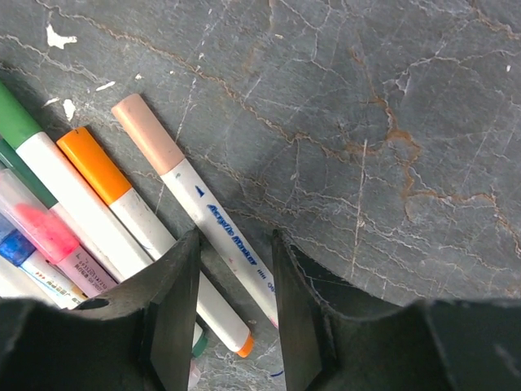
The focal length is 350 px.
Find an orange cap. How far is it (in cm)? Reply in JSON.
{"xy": [82, 150], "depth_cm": 13.1}
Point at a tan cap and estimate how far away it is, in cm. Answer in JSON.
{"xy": [133, 113], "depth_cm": 12.9}
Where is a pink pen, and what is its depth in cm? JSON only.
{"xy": [3, 189], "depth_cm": 12.6}
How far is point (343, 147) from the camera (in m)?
0.14
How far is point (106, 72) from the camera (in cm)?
13.0
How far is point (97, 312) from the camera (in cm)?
6.5
